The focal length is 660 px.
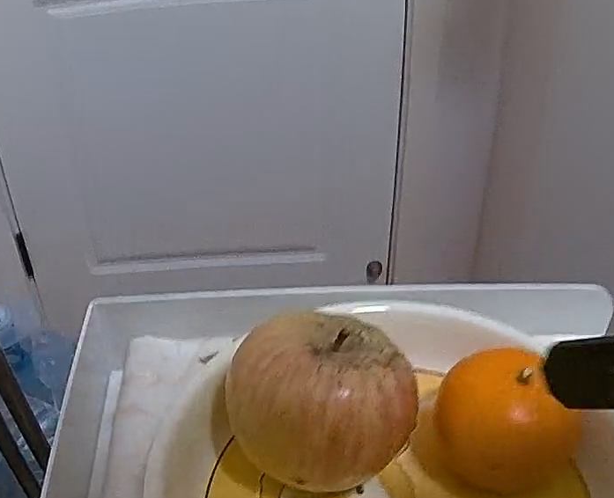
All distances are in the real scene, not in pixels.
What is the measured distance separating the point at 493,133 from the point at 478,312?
99.5cm

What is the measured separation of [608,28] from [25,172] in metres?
1.034

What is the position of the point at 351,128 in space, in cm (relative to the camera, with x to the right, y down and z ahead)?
(8.3, -22.6, 121.8)

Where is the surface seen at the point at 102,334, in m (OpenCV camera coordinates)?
(-0.098, 0.040, 0.303)

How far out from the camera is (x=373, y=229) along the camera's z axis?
1350 millimetres

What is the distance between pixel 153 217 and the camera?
128.3 centimetres

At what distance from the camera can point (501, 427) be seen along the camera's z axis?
23.5 cm

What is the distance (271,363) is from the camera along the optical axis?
0.229m

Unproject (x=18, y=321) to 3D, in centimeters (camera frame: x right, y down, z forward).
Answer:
(-38.0, 8.7, 80.5)

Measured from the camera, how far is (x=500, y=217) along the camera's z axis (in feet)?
4.148

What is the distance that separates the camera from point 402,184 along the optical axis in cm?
129.4

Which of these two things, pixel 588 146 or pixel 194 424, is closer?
pixel 194 424

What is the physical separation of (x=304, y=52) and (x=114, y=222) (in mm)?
504

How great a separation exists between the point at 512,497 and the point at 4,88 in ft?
3.685

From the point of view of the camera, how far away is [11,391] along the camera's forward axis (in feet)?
1.547

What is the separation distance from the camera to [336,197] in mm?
1302

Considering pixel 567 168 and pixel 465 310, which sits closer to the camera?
pixel 465 310

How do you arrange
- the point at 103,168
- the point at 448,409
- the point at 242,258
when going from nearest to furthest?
the point at 448,409, the point at 103,168, the point at 242,258

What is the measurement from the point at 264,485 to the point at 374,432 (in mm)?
62

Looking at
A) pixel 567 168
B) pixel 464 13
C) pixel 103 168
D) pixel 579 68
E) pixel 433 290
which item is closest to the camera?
pixel 433 290

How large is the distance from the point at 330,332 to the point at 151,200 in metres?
1.074

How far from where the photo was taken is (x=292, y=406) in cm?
22.0

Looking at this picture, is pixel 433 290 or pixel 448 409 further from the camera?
pixel 433 290
